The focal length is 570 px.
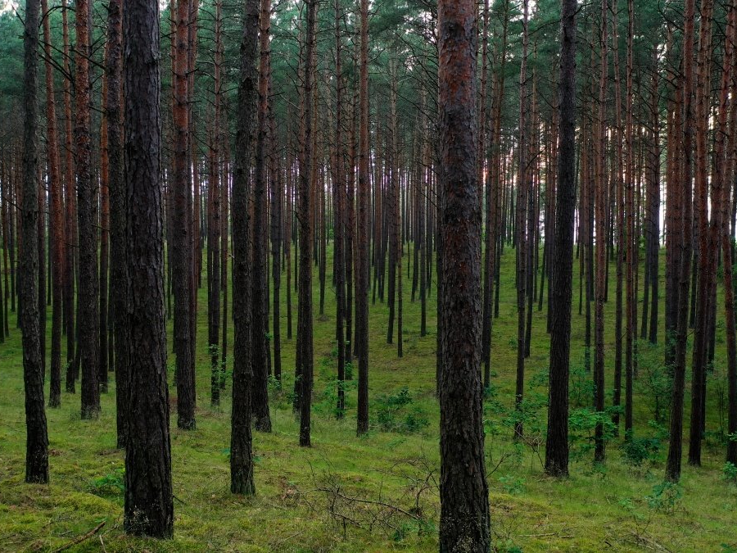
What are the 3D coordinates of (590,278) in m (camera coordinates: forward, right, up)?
(30.05, 11.50, -0.13)

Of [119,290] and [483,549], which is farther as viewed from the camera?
[119,290]

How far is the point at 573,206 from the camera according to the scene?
10.8 meters

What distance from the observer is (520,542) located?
21.8ft

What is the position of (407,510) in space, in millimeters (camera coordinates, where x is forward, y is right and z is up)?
(7713, 519, -3164)

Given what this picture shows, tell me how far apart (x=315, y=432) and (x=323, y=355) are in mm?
13938

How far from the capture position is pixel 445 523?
5.33m

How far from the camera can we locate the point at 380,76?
30992 millimetres

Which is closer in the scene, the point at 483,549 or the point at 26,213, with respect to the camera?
the point at 483,549

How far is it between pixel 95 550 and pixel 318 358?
79.3 ft

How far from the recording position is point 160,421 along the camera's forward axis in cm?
545

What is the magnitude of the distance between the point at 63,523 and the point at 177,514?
1.31m

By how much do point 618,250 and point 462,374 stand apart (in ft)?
42.9

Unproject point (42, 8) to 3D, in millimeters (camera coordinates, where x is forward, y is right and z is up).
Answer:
(15225, -8876, 7295)

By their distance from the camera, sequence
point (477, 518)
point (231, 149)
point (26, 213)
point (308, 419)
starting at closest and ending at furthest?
point (477, 518), point (26, 213), point (308, 419), point (231, 149)

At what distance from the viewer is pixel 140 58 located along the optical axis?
5224mm

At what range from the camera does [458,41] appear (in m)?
5.29

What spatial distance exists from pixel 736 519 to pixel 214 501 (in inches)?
334

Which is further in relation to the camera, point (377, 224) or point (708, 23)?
point (377, 224)

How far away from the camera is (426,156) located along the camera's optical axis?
32.8 m

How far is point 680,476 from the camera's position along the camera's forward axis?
12945mm

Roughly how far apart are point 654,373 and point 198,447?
16.2 meters

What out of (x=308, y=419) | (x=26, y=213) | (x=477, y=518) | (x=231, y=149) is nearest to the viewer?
(x=477, y=518)
